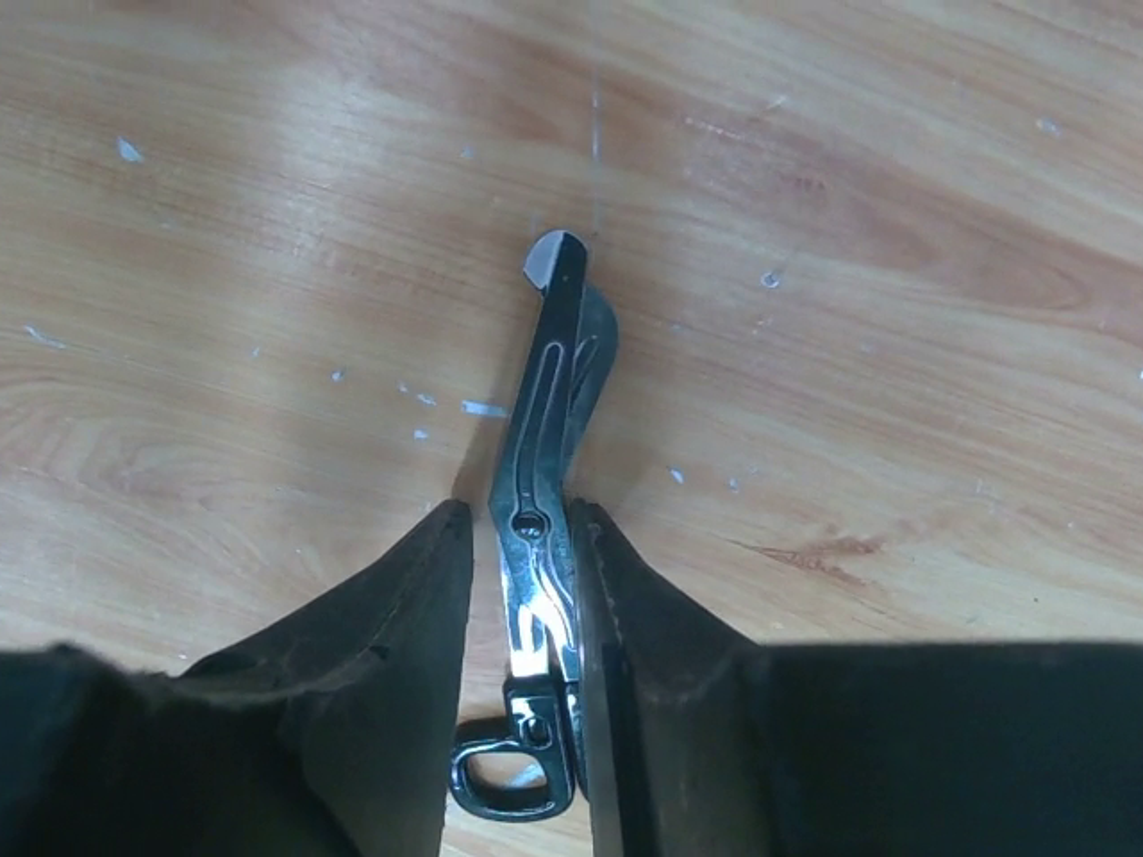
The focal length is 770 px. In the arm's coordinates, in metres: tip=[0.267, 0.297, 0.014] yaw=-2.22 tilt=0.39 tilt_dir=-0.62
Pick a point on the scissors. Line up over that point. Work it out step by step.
Scissors: pixel (572, 356)
Going straight down, the gripper lands at: (520, 516)
Gap right in the picture ~ 0.010 m
Gap up in the picture ~ 0.035 m
Picture right, in the arm's axes = (cos(yaw), sin(yaw)) = (cos(-2.22), sin(-2.22)) = (-0.605, -0.797)
Picture up, in the arm's axes = (-sin(yaw), cos(yaw)) = (0.797, -0.605)
Move = gap right * picture right + gap up * picture up = 0.010 * (-0.605, -0.797) + 0.035 * (0.797, -0.605) = (0.022, -0.029) m
Goal = tip + move = (0.267, 0.297) + (0.022, -0.029) = (0.289, 0.268) m
Distance to move = sqrt(0.022**2 + (-0.029)**2) = 0.036 m
Lined up before the move (within 0.02 m)? 0.036 >= 0.02, so no
